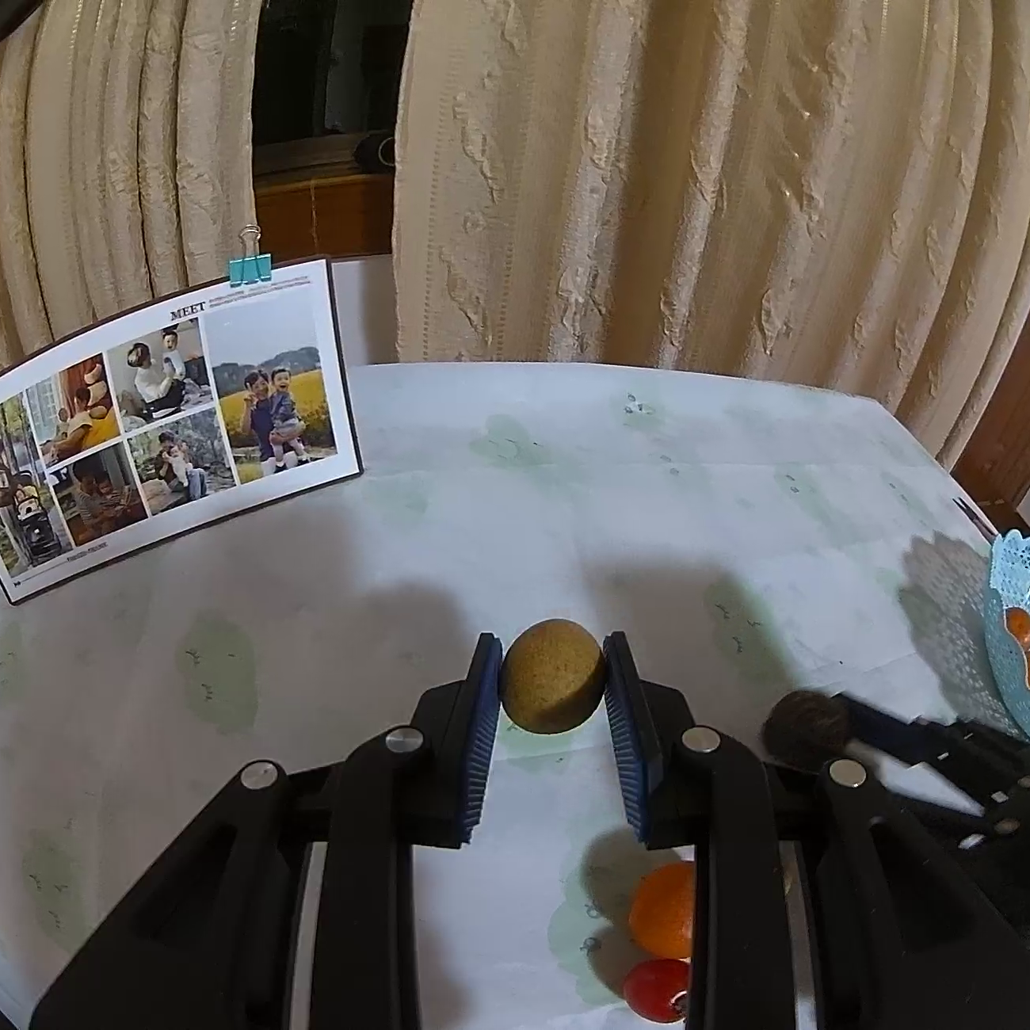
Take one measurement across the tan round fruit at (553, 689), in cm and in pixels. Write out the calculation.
Real size: about 2.9 cm
Endpoints: (553, 619), (553, 733)
Size in the image = 733 - 619 = 114 px
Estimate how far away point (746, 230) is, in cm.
54.5
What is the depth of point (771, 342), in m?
0.608
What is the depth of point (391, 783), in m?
0.066
